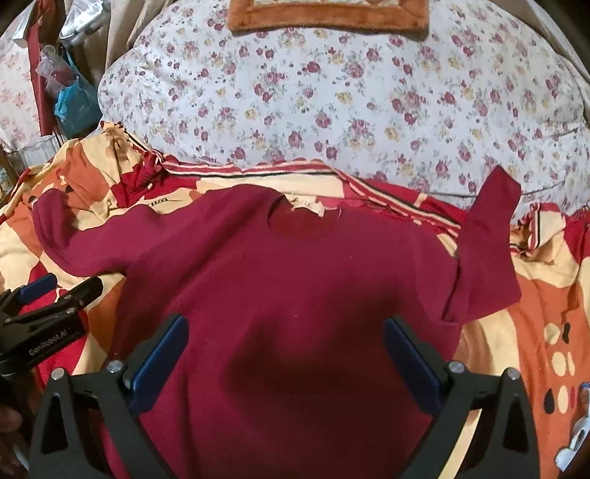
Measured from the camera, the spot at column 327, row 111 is 35.9 centimetres away.
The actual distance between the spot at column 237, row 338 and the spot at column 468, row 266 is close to 26.3 centimetres.
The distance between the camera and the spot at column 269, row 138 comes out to 39.5 centimetres.
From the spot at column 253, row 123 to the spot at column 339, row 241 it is 27.9 centimetres.
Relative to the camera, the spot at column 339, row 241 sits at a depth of 28.3 centimetres.
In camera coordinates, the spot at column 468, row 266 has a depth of 22.2 centimetres.
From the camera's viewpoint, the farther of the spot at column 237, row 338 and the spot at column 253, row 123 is the spot at column 253, row 123.
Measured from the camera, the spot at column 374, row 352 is 17.4 centimetres away.
